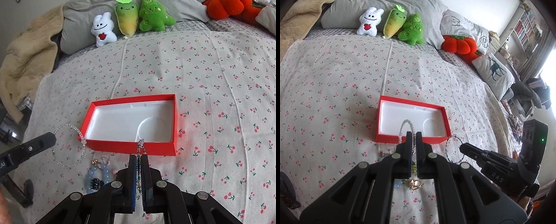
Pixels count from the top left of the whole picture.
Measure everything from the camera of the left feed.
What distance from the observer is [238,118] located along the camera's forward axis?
0.199m

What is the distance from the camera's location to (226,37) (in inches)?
12.86

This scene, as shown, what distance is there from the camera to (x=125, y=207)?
5.8 centimetres

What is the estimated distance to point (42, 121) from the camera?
42.5 cm

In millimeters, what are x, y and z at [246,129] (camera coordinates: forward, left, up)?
(181, -201, -27)

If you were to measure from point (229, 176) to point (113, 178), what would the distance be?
20.0 centimetres

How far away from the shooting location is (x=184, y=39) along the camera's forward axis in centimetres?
35.7

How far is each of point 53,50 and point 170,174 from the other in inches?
36.96

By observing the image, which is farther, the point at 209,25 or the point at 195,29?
the point at 209,25

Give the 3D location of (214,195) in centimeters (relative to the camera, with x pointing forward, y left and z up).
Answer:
(14.2, -11.5, -12.0)

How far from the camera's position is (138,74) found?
362 millimetres

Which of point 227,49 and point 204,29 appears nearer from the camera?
point 227,49

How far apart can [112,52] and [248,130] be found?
464mm

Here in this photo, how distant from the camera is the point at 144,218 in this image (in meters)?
0.156

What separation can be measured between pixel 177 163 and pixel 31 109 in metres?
0.946

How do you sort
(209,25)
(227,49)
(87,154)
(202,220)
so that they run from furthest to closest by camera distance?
1. (209,25)
2. (227,49)
3. (87,154)
4. (202,220)

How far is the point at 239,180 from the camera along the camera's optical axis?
0.460 ft
